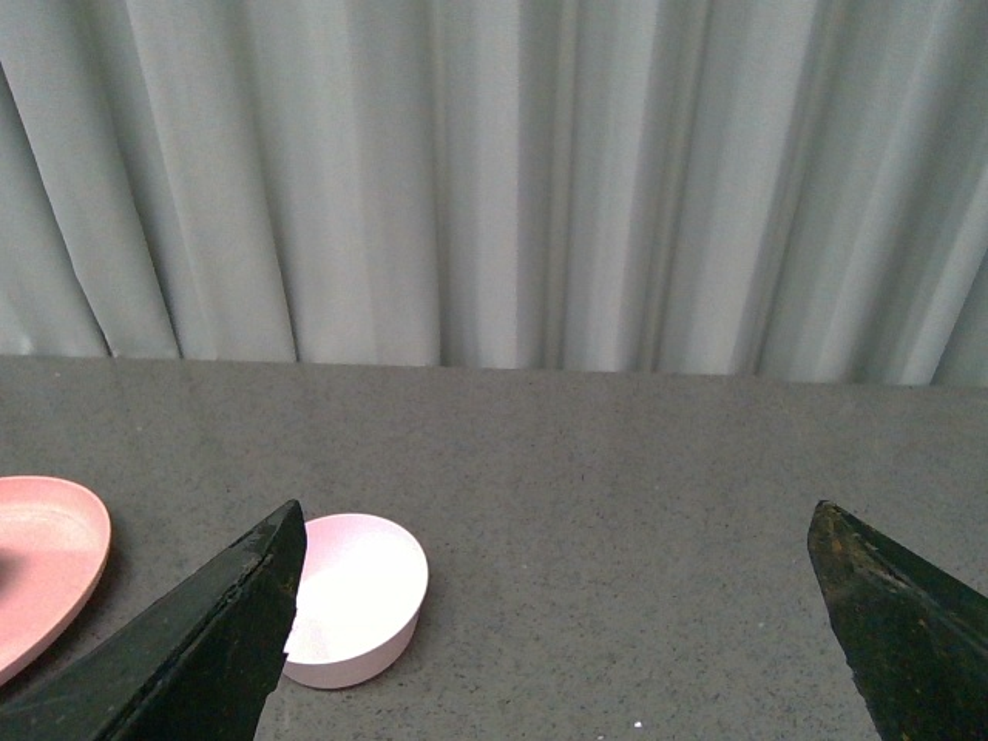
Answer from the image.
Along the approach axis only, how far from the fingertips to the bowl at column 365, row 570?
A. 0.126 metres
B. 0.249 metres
B
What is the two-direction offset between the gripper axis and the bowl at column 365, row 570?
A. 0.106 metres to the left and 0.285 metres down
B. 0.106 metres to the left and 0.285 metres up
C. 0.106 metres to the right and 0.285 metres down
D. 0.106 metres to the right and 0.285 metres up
A
